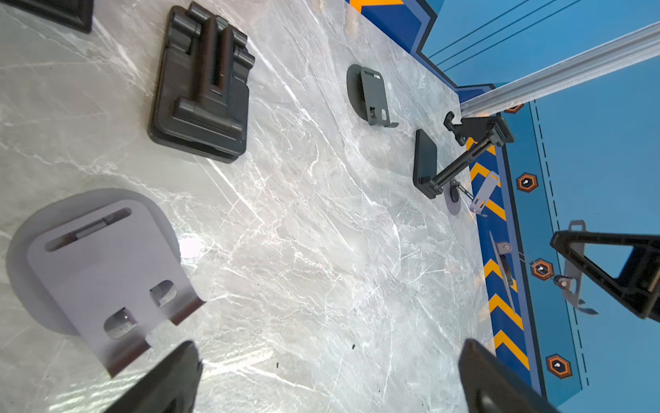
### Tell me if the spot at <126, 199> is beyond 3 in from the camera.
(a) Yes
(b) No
a

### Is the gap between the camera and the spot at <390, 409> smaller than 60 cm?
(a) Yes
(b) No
a

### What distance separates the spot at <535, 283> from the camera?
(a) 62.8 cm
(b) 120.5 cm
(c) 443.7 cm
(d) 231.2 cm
a

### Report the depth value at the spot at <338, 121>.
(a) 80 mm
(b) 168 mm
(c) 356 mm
c

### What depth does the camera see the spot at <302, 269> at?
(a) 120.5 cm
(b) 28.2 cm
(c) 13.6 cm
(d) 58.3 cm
b

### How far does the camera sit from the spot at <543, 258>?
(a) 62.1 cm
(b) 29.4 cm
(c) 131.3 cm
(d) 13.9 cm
a

